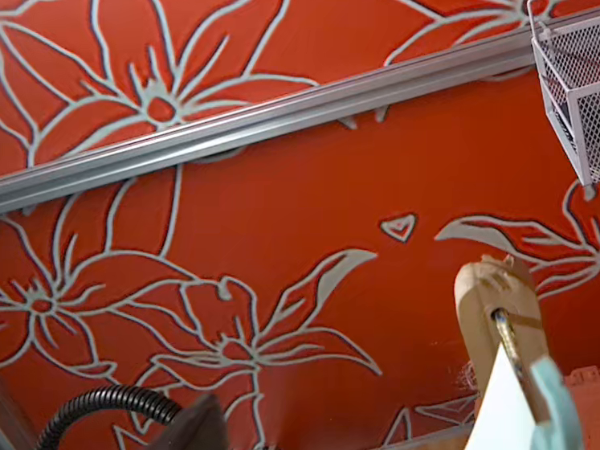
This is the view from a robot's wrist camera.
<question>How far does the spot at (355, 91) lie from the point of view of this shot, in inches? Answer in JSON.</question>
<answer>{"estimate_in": 21.8}</answer>
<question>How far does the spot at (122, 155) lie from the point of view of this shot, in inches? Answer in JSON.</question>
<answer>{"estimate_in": 25.3}</answer>
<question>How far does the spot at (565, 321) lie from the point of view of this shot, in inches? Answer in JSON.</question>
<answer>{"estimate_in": 25.9}</answer>
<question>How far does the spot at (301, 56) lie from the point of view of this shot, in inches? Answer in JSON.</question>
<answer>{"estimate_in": 22.1}</answer>
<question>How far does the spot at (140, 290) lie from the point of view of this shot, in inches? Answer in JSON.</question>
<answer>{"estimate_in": 29.3}</answer>
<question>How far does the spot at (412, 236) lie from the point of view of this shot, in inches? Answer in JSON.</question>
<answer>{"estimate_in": 25.2}</answer>
